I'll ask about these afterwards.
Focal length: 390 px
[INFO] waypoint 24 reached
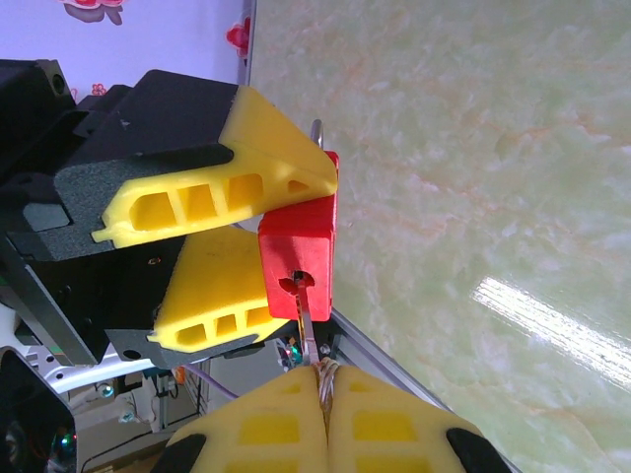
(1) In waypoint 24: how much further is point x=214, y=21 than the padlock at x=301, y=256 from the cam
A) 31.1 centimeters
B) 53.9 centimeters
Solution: B)
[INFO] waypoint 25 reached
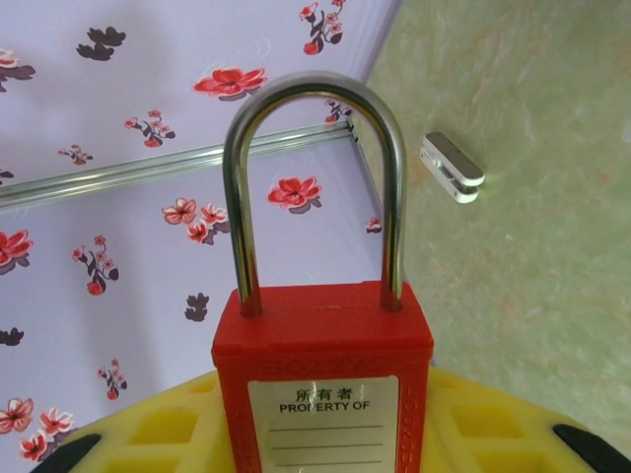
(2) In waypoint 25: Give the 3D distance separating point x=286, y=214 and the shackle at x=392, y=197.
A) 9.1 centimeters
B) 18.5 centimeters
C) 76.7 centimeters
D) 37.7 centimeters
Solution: C)
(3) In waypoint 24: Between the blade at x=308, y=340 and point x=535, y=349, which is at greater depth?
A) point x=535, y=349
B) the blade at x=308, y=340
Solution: A)
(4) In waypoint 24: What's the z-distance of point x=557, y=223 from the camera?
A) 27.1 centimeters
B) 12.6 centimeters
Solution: A)
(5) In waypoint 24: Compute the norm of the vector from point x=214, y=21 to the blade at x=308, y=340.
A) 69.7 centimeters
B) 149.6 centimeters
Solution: A)
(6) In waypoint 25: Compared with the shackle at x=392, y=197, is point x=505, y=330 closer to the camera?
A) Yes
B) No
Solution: B)
